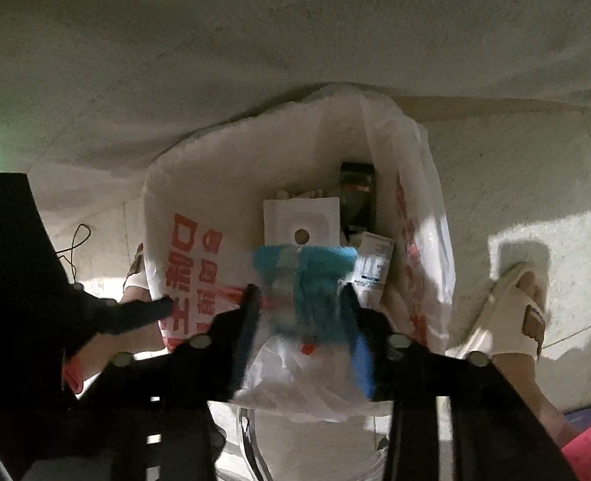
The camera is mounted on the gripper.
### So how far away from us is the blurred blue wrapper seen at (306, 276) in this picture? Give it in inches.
4.9

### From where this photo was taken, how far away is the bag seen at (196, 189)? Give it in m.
0.240

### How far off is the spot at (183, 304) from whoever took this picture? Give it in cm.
22.8

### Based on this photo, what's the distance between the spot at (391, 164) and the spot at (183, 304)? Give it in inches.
8.4

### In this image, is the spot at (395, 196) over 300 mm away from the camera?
No.

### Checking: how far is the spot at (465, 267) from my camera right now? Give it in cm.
31.7

